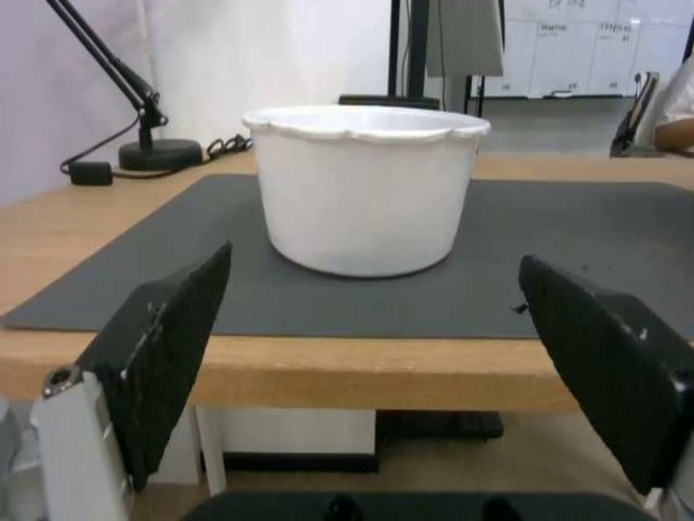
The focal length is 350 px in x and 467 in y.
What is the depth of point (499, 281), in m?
0.298
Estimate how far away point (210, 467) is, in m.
1.059
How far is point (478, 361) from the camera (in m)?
0.224
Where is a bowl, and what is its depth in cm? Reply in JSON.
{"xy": [368, 189], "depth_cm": 27.2}
